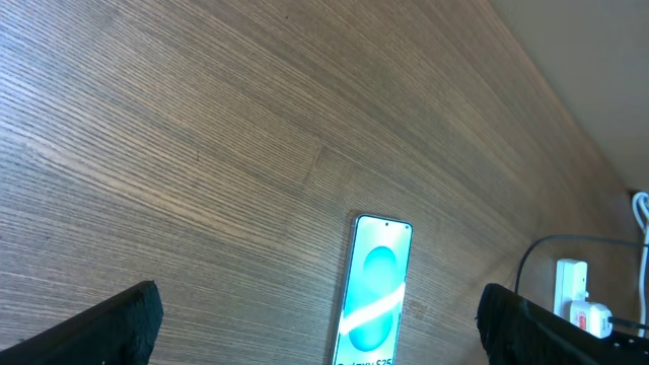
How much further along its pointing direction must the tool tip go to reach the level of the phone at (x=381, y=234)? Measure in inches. 7.0 in
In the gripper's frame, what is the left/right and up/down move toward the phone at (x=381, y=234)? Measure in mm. Right by 52 mm / down by 102 mm
